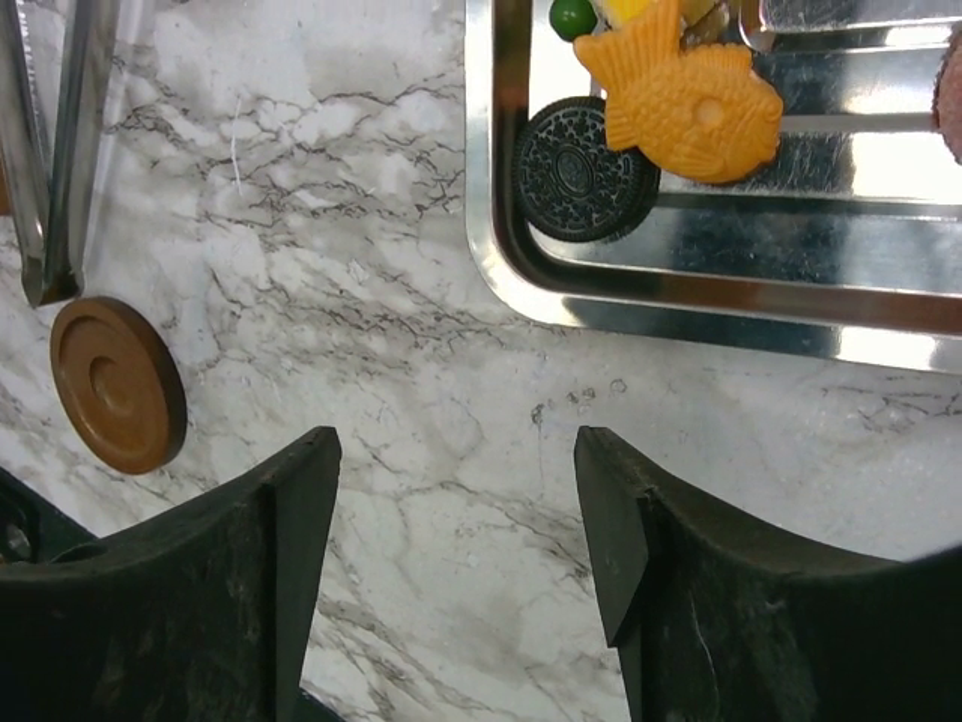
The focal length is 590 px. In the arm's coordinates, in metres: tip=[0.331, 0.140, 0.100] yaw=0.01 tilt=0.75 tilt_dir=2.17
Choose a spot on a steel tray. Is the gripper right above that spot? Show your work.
Steel tray: at (827, 256)
Spot straight below the gripper: (567, 355)
Gap right in the picture ≈ 0.080 m
Gap up in the picture ≈ 0.041 m
Picture right, in the arm's axes = (cos(yaw), sin(yaw)) = (cos(0.01), sin(0.01)) = (1.000, 0.010)
Picture up, in the arm's axes = (-sin(yaw), cos(yaw)) = (-0.010, 1.000)
Move = gap right · picture right + gap up · picture up = 0.080 · (1.000, 0.010) + 0.041 · (-0.010, 1.000) = (0.080, 0.042) m
New position = tip + move = (0.331, 0.140) + (0.080, 0.042) = (0.411, 0.182) m
Length of the move = √(0.080² + 0.042²) = 0.090 m
Lined up (within 0.02 m)? 0.090 ≥ 0.02, so no
